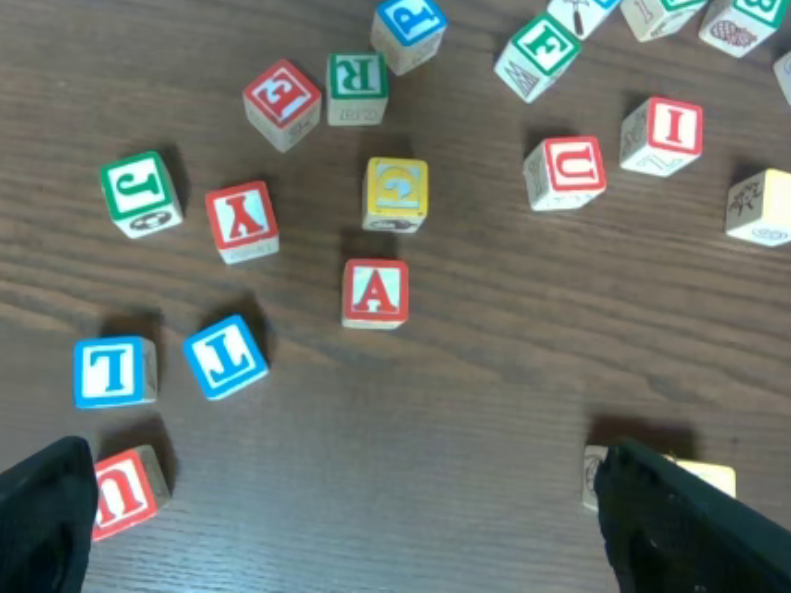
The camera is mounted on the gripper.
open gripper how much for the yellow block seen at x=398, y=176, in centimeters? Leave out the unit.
3.1

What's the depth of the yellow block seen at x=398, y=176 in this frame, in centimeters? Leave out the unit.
30.2

